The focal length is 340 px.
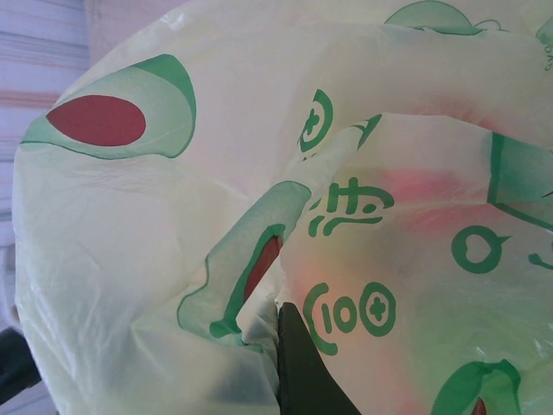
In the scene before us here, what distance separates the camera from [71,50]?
2.247ft

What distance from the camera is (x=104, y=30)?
1.922 feet

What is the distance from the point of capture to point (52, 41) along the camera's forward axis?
2.178 feet

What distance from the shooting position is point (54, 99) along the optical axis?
678mm

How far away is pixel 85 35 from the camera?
68.0 cm

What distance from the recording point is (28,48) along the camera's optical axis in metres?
0.64

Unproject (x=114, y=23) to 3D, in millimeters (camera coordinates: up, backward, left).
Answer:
(296, -550, 261)

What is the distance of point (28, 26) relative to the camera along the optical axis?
2.096 feet

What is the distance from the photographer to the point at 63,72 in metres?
0.68

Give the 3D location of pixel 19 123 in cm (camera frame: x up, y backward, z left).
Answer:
(15.8, -65.0, 49.1)

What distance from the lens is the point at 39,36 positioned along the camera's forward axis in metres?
0.65

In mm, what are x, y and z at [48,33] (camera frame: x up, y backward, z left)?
(335, -658, 440)
